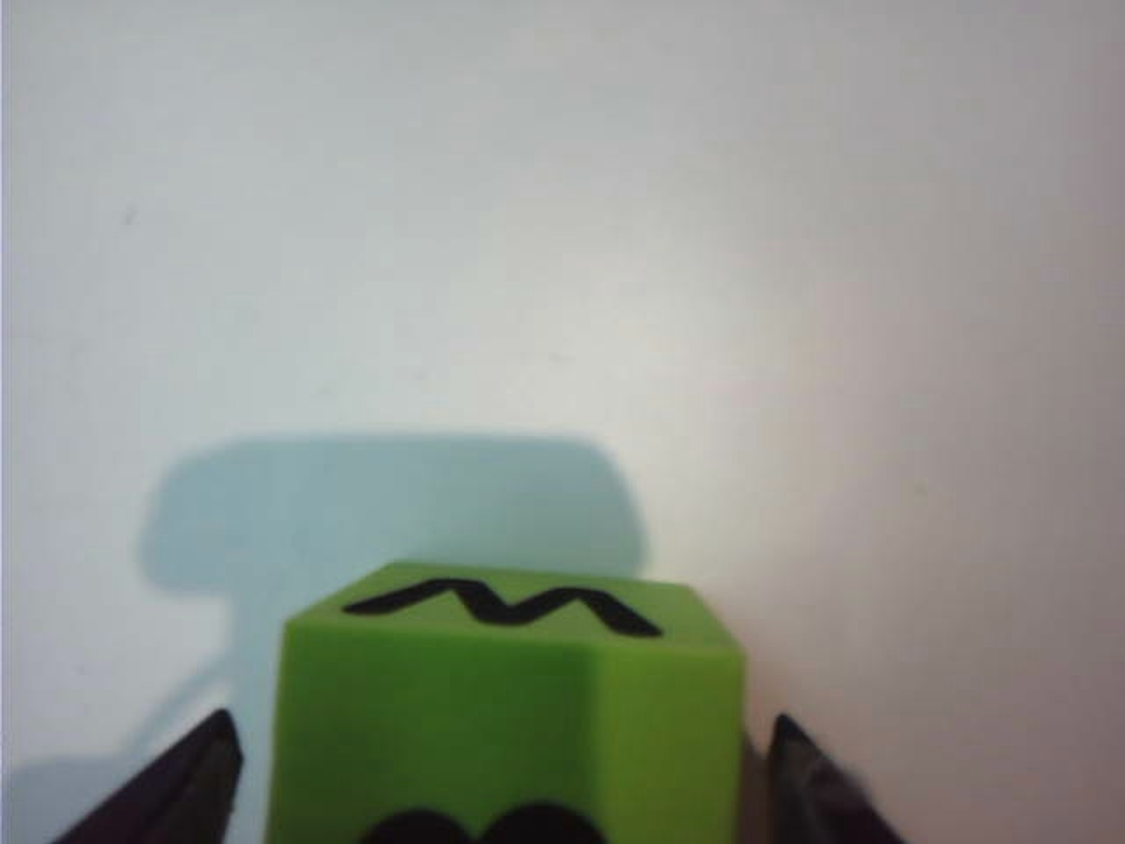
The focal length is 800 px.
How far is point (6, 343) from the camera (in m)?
0.137
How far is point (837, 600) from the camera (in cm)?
13.7
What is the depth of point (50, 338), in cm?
13.7
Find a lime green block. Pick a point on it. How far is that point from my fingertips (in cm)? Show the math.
Where the fingertips would meet: at (499, 744), depth ≈ 9.5 cm
Lime green block: at (415, 704), depth ≈ 8.6 cm
Ahead = object depth - fingertip depth = 8.6 - 9.5 = -0.9 cm
Right of the fingertips ≈ -0.8 cm
Down from the fingertips ≈ -0.8 cm
Total distance = √(ahead² + right² + down²) = √((-0.9)² + (-0.8)² + (-0.8)²) = 1.4 cm
